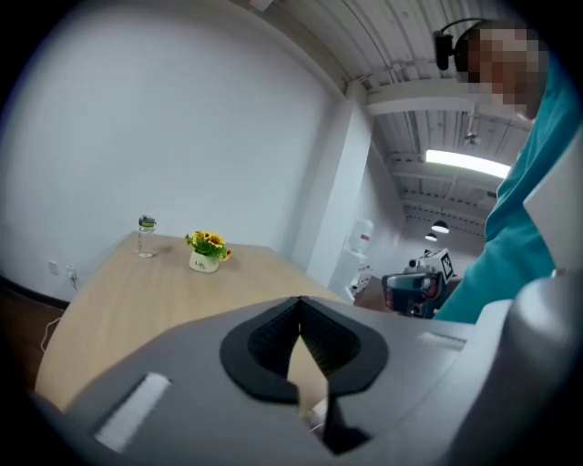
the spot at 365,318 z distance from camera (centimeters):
7
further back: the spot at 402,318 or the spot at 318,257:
spot at 318,257
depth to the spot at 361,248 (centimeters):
170
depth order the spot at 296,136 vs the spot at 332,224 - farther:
spot at 332,224
